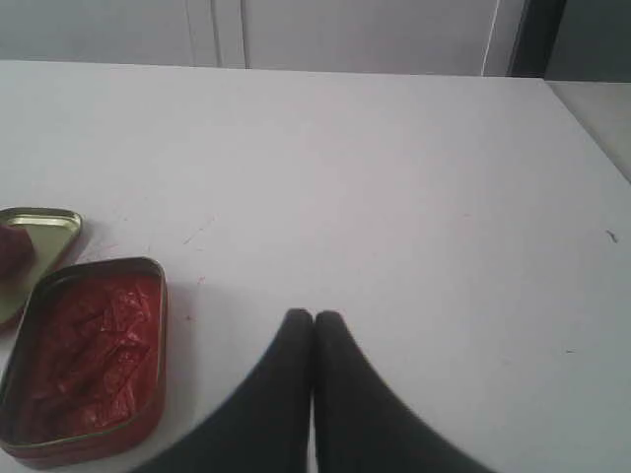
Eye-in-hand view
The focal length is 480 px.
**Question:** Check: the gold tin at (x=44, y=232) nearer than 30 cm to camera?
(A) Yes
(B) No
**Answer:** (B) No

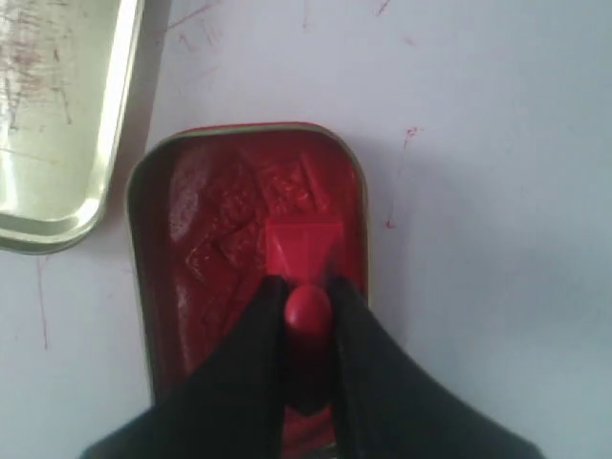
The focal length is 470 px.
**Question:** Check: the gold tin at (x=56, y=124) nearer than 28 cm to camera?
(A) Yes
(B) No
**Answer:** (A) Yes

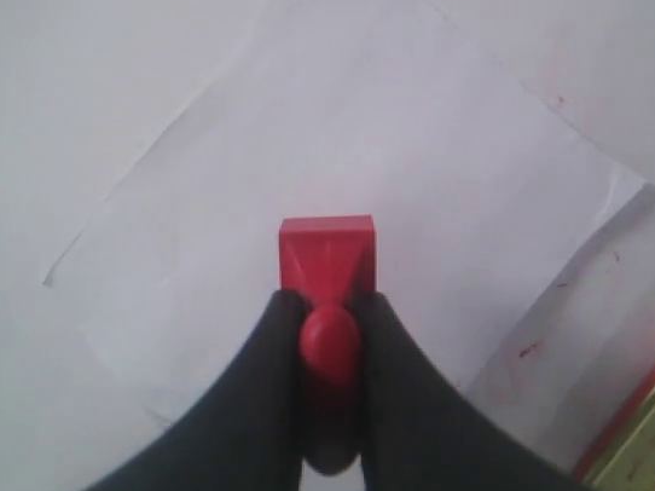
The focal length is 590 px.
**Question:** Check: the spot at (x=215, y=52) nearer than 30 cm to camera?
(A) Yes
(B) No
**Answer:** (A) Yes

